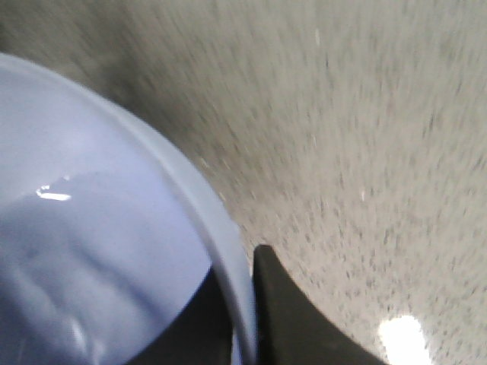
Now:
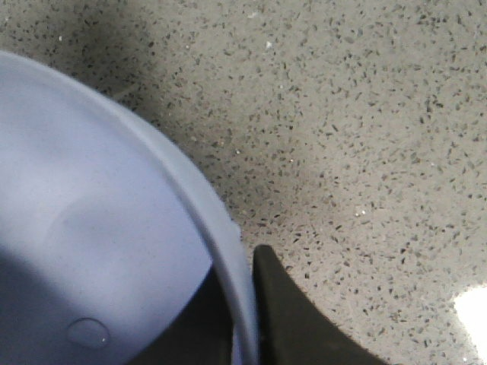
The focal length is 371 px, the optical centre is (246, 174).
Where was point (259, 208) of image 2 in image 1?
[277, 174]
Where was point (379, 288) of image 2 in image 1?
[362, 259]
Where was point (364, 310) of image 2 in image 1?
[346, 274]
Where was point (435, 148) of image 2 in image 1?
[430, 155]
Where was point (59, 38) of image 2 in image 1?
out of view
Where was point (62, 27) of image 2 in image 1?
out of view
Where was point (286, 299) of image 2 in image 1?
on the gripper
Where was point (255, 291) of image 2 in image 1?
on the gripper
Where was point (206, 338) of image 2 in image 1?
on the gripper
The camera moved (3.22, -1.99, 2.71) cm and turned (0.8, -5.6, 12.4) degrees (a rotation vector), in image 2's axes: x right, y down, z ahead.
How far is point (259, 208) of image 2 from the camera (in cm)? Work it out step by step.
In image 1: (277, 174)
Lens distortion: small
Without the rotation = (277, 174) rotated by (-0.8, 5.6, -12.4) degrees = (313, 168)
Shift in x = 313 - 259 = 54 px
Pixels from centre = 313 - 246 = 67 px
Depth = (focal length × move right - pixels from centre × move ahead) / shift = (371 × 3.22 - 67 × 2.71) / 54 = (1194.62 - 181.57) / 54 = 1013.05 / 54 = 18.8 cm
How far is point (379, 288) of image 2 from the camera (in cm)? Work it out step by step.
In image 1: (362, 259)
Lens distortion: small
Without the rotation = (362, 259) rotated by (-0.8, 5.6, -12.4) degrees = (420, 236)
Shift in y = 236 - 288 = -52 px
Pixels from centre = 236 - 174 = 62 px
Depth = (focal length × move down - pixels from centre × move ahead) / shift = (371 × (-1.99) - 62 × 2.71) / (-52) = (-738.29 - 168.02) / (-52) = -906.31 / (-52) = 17.4 cm
